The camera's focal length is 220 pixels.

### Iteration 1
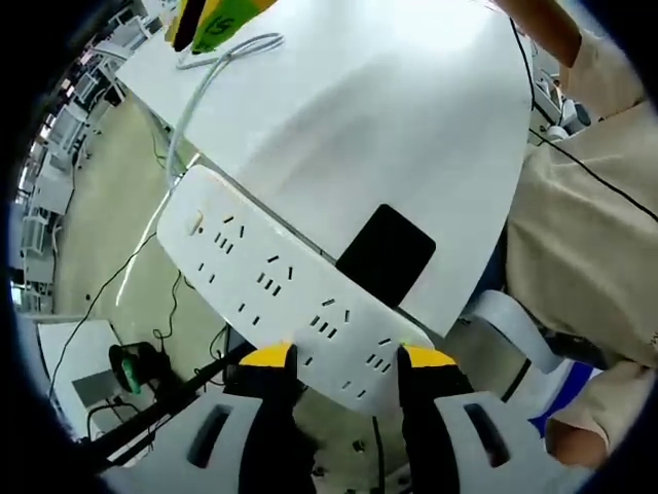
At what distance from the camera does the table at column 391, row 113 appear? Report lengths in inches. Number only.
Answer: 6.2
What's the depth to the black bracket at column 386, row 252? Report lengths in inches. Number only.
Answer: 5.5
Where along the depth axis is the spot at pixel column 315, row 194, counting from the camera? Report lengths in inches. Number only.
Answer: 5.7
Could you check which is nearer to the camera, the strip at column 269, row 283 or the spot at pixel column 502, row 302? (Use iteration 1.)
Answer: strip at column 269, row 283
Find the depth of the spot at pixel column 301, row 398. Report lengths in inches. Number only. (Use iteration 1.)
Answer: 32.6

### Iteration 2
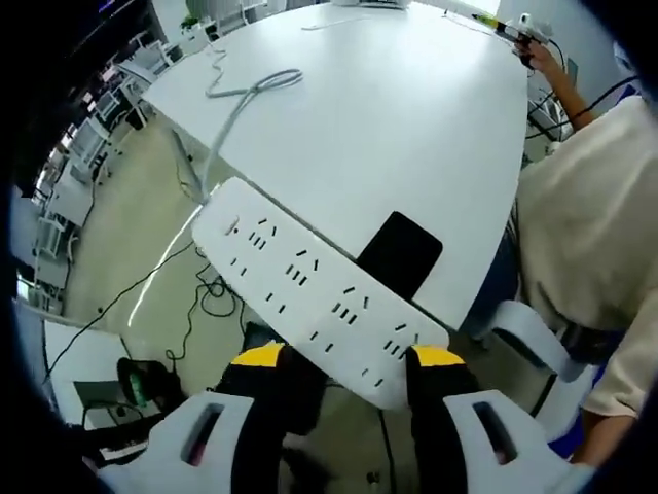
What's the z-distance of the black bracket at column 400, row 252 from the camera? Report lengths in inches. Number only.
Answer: 6.2
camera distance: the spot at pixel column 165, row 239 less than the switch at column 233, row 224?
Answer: No.
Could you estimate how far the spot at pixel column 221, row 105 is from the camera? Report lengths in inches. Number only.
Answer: 9.4
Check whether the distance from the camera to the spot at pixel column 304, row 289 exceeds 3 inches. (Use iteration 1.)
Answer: Yes.
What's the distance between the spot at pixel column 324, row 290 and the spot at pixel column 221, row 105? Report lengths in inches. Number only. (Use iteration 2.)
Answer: 12.6
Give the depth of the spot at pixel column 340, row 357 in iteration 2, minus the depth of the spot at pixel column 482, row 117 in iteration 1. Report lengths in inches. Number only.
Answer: -1.5
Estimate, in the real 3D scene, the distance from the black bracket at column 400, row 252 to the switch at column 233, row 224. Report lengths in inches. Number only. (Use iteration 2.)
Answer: 5.3
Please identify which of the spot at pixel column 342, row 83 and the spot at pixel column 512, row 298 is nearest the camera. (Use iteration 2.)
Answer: spot at pixel column 342, row 83
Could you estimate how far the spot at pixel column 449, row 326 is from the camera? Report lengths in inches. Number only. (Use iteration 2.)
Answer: 5.6
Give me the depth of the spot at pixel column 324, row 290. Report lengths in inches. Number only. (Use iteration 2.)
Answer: 5.5
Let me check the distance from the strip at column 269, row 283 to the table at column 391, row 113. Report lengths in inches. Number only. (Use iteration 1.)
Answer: 6.5
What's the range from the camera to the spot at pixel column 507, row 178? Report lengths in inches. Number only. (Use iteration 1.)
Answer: 6.2
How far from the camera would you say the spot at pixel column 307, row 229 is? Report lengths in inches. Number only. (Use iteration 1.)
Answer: 5.6
